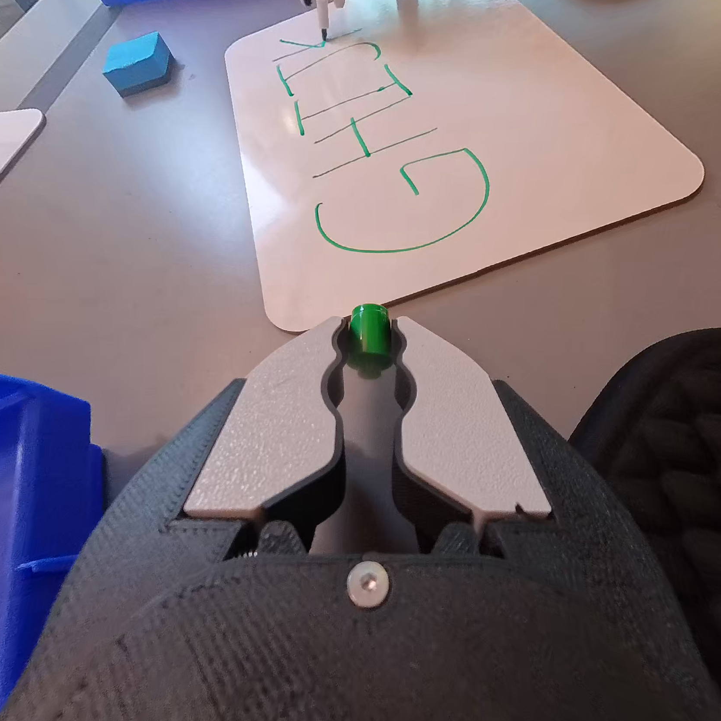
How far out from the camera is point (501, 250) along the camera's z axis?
17.0cm

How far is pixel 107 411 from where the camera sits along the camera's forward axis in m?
0.187

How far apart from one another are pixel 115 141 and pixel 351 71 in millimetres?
204

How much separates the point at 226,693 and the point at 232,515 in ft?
0.084

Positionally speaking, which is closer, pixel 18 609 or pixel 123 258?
pixel 18 609

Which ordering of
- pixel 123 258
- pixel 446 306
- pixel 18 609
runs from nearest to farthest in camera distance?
1. pixel 18 609
2. pixel 446 306
3. pixel 123 258

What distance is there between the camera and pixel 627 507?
10.8 centimetres

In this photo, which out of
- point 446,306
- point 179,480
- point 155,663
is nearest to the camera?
point 155,663

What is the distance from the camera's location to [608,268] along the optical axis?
0.155 m

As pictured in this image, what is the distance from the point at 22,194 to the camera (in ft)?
0.946

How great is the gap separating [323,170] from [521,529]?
22.6 cm

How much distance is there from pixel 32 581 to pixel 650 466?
0.193m

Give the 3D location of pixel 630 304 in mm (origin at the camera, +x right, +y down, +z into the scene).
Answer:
(118, -25, 147)

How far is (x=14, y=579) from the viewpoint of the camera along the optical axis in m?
0.108

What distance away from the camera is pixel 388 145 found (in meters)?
0.217

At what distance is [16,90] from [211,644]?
1.896ft

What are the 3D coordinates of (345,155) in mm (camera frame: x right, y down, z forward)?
(-9, -135, 221)

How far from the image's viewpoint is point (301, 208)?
0.696ft

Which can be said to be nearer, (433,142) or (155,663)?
(155,663)

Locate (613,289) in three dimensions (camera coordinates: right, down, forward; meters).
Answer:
(0.114, -0.032, 0.151)

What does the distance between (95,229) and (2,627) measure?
24.0 centimetres

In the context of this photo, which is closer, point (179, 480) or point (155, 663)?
point (155, 663)

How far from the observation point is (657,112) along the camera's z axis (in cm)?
18.1
